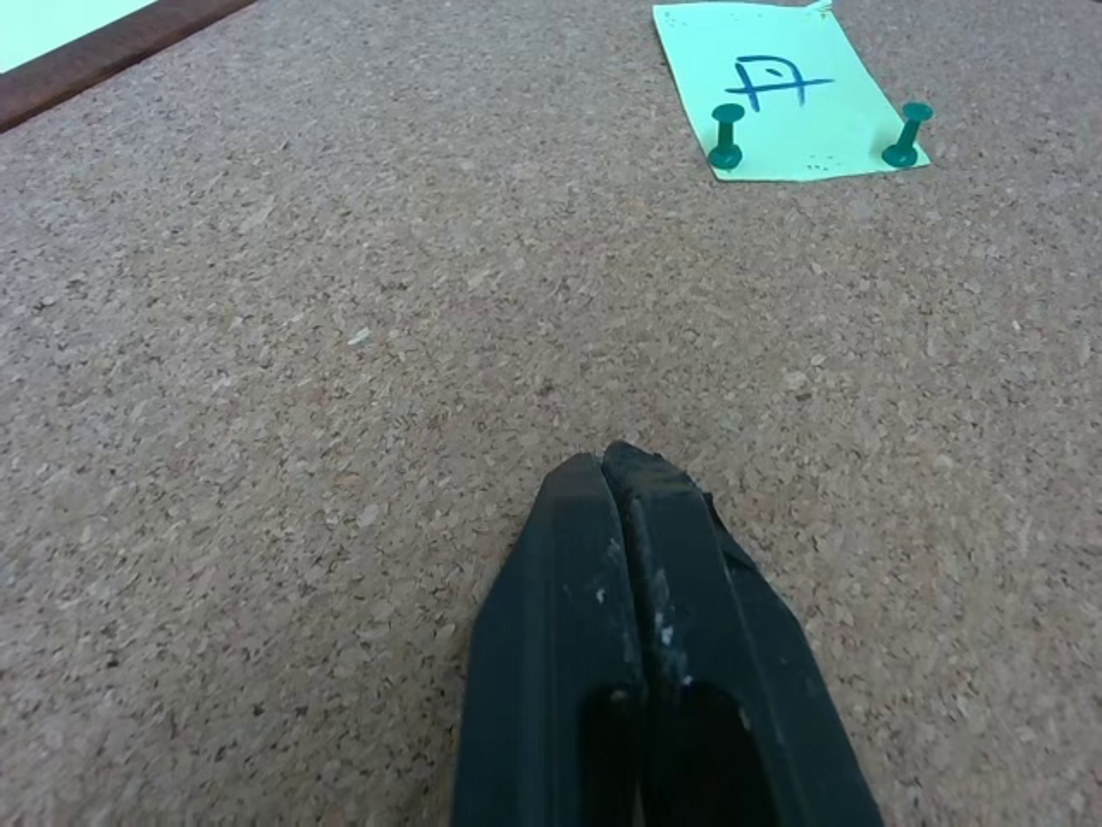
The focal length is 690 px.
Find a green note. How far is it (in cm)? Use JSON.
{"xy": [820, 119], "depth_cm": 16.7}
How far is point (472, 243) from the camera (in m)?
0.14
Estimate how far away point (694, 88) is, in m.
0.17
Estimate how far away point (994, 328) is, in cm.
12.8
